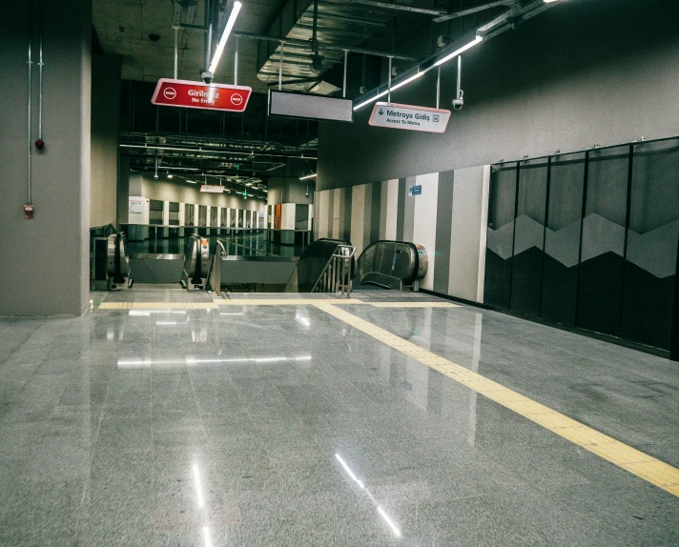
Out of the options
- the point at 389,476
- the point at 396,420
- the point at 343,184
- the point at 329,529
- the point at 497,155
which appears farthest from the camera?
the point at 343,184

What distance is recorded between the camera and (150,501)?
2.39 m

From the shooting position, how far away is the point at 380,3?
7391 mm

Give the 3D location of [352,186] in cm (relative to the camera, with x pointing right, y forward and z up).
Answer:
(32, 1402, 215)

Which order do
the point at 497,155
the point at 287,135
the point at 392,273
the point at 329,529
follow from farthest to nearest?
the point at 287,135 > the point at 392,273 > the point at 497,155 > the point at 329,529

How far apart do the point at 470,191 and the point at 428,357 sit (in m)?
4.43

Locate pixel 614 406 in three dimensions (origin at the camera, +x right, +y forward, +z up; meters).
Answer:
(1.92, 3.97, -0.93)

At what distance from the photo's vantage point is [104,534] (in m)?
2.14

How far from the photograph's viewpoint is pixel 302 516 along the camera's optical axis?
2.32 metres

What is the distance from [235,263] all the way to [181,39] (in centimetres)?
810

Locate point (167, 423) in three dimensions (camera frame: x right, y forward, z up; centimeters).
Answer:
(-101, 334, -88)

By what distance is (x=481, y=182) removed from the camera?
8.72 m

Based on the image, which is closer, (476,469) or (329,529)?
(329,529)

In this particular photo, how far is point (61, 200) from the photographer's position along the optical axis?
641cm

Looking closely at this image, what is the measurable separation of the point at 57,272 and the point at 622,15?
688 centimetres

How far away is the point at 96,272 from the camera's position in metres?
9.64

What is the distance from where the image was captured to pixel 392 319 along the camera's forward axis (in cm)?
730

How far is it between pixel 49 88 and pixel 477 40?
16.0ft

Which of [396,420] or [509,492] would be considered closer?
[509,492]

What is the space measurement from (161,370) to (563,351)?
3.88m

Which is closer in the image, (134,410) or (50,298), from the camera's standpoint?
(134,410)

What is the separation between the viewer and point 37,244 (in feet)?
20.9

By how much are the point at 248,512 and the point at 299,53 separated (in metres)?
9.96
